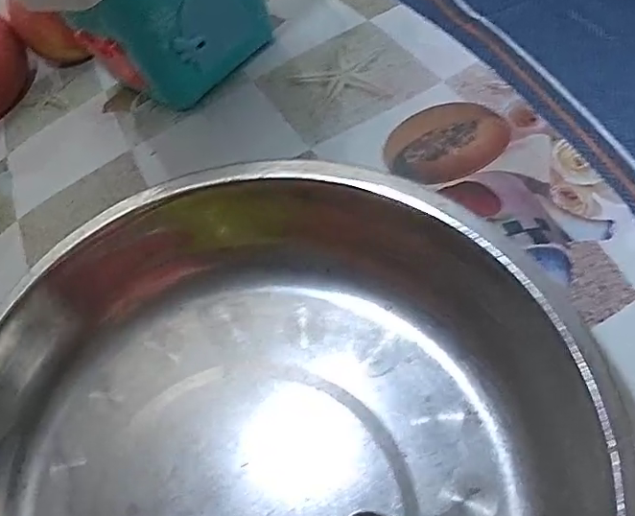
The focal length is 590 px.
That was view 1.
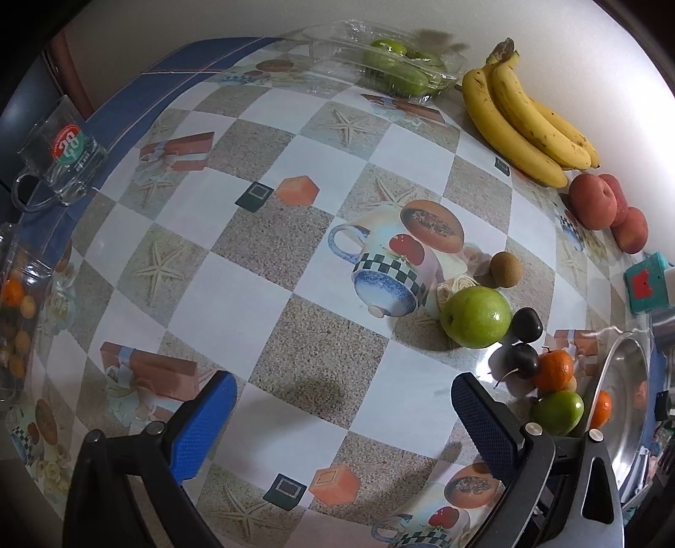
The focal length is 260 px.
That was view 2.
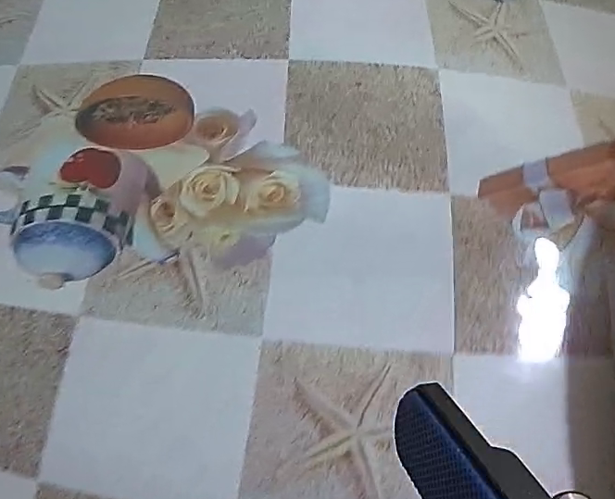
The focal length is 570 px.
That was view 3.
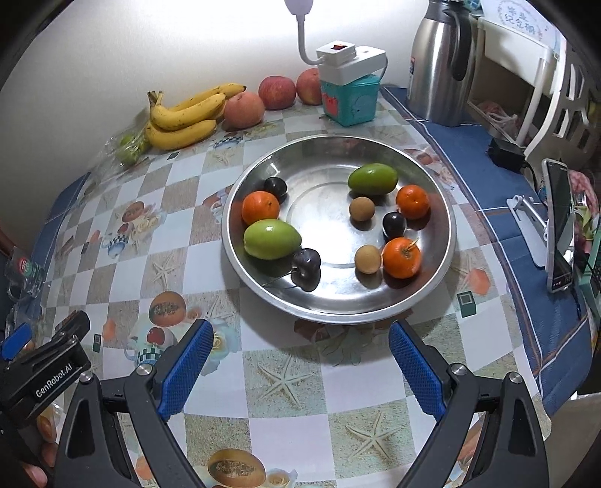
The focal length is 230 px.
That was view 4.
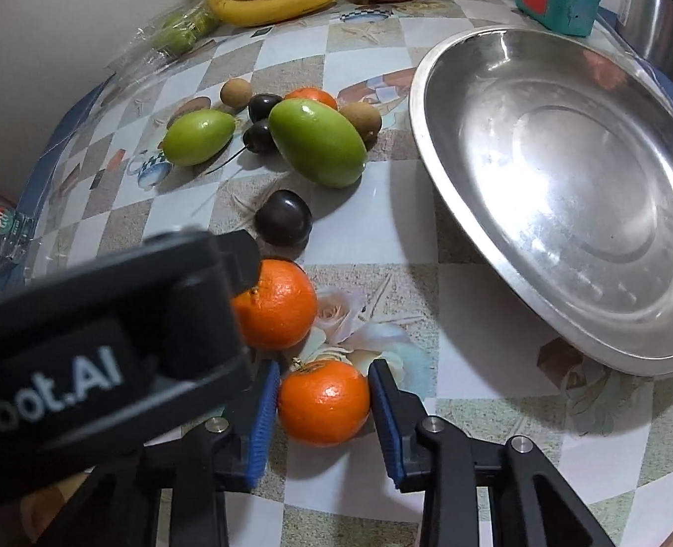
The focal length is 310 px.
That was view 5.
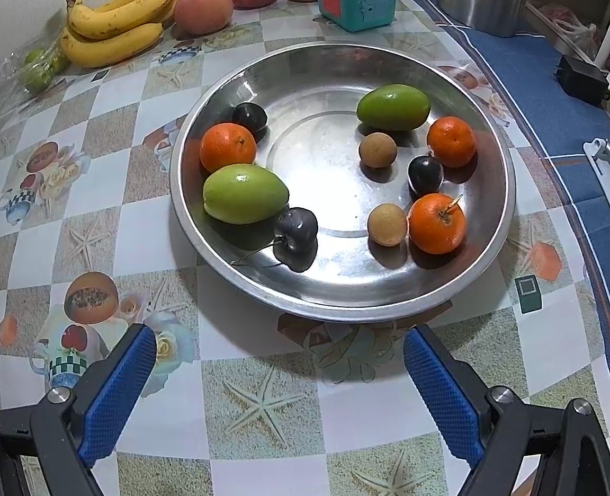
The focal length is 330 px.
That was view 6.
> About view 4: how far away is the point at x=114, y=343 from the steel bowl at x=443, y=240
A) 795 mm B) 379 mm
B
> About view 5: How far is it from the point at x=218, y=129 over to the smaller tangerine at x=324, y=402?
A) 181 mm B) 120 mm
A
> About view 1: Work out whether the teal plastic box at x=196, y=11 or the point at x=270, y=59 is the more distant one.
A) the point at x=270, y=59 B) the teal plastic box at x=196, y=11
A
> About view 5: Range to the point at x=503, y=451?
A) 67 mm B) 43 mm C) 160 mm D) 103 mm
A
